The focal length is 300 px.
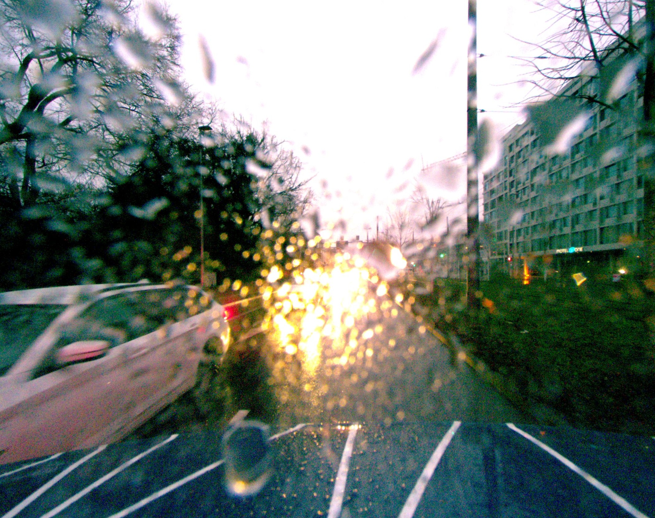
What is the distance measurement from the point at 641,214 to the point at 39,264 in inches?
2103

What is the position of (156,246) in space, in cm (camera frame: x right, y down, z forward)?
(-692, -47, 1313)

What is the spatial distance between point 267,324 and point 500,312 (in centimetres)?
810

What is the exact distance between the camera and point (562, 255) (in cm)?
5095

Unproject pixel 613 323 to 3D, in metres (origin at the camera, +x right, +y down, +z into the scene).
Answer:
(7.94, 1.77, 7.53)

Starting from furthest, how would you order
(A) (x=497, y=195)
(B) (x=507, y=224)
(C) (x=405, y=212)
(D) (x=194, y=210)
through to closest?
(A) (x=497, y=195) > (B) (x=507, y=224) > (C) (x=405, y=212) > (D) (x=194, y=210)

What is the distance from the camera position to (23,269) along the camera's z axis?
8.72m

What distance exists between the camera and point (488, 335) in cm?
638

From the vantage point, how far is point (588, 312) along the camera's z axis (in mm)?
9192

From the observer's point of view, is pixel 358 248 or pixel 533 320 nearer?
pixel 533 320

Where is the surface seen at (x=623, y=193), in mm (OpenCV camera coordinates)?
(39263, -8611, 36568)

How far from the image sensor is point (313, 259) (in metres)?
66.1

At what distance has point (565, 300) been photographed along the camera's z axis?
12.6 metres

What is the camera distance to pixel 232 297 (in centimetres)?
1790

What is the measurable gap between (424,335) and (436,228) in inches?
284

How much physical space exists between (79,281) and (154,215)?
16.8ft

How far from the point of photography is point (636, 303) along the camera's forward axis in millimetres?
11239

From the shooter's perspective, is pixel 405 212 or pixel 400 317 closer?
pixel 400 317

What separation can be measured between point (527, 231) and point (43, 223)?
70.6 m

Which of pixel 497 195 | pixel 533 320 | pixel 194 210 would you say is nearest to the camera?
pixel 533 320

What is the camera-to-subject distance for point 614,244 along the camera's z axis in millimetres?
37609

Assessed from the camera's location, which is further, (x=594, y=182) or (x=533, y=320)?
(x=594, y=182)

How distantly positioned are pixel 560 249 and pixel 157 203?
59147 mm
